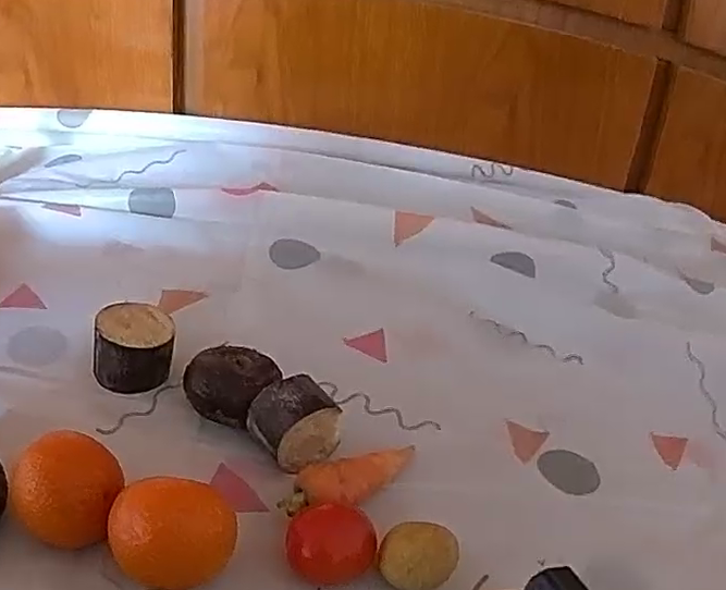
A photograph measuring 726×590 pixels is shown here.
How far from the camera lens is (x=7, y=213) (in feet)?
1.233

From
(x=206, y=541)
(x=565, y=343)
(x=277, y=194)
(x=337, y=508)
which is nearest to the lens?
(x=206, y=541)

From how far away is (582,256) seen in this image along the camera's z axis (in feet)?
1.368

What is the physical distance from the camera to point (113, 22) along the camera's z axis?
48.5 cm

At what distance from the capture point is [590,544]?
0.801 feet

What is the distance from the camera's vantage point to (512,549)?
23.7cm

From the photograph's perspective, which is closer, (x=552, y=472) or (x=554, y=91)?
(x=552, y=472)

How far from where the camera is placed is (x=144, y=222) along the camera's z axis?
0.393 m

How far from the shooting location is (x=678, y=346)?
13.62 inches

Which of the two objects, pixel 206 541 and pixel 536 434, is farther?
pixel 536 434

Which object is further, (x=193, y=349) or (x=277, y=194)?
(x=277, y=194)

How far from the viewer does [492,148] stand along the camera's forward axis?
53.2cm

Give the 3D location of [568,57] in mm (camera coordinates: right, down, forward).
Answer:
(167, -189, 491)

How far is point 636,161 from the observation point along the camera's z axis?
1.750 ft

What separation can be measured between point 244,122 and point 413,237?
0.629ft

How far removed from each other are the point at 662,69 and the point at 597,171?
10.7cm

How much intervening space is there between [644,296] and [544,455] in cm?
16.9

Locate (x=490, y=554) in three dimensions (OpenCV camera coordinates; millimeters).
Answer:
(50, 94, 233)

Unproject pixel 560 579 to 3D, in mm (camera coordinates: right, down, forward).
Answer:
(34, 45, 99)

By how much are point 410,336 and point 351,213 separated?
3.94 inches

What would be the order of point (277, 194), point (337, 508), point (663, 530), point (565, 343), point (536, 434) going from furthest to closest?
point (277, 194)
point (565, 343)
point (536, 434)
point (663, 530)
point (337, 508)

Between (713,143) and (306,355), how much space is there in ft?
1.370

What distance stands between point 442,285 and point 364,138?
182 millimetres
